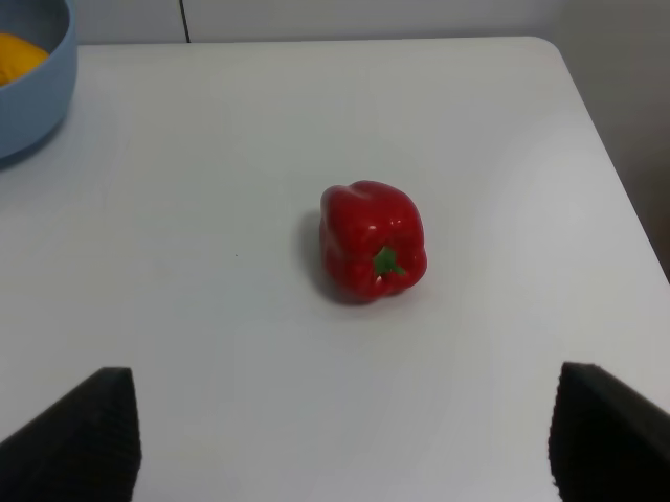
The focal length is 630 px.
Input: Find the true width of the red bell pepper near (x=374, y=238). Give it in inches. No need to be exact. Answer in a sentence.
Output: The physical width of the red bell pepper near (x=374, y=238) comes out to 3 inches.
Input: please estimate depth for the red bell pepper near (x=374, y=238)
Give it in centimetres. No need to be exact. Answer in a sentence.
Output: The red bell pepper near (x=374, y=238) lies at roughly 43 centimetres from the camera.
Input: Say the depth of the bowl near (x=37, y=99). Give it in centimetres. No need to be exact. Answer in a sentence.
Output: From the lens, the bowl near (x=37, y=99) is about 49 centimetres away.
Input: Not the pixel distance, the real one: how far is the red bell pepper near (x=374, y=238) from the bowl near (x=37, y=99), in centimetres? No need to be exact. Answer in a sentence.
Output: Measured in 3D, the distance from the red bell pepper near (x=374, y=238) to the bowl near (x=37, y=99) is 29 centimetres.
